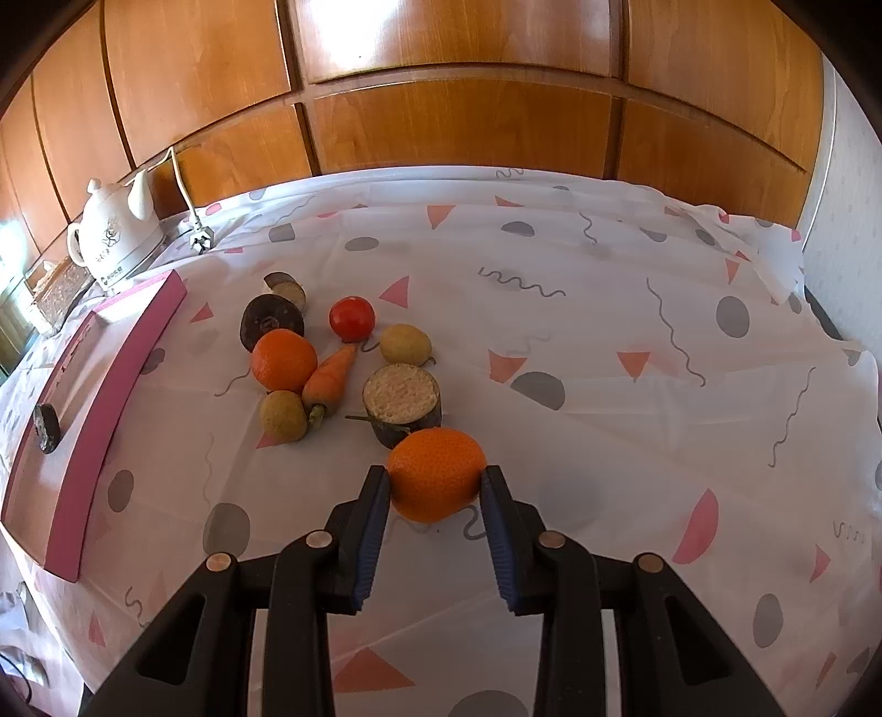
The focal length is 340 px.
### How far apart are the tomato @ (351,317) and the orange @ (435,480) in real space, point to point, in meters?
Around 0.124 meters

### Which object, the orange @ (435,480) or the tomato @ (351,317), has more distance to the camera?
The tomato

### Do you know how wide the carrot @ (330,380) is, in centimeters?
Around 1.9 centimeters

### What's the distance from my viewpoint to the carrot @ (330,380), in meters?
Around 0.170 meters

